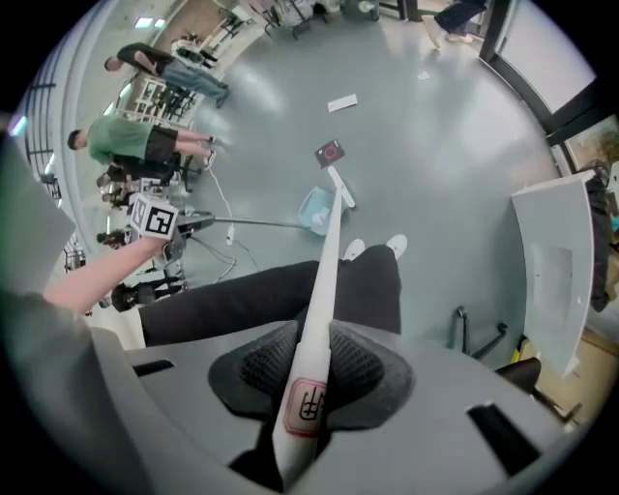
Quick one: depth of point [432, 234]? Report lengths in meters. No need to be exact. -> Roughly 0.69 m from the viewpoint.
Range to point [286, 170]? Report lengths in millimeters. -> Depth: 1040 mm.
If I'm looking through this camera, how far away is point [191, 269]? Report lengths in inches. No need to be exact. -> It's about 84 in away.
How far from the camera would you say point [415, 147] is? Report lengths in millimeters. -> About 646 mm from the camera.
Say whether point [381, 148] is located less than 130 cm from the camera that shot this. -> Yes
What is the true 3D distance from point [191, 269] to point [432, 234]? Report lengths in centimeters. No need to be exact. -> Best guess: 321 cm.
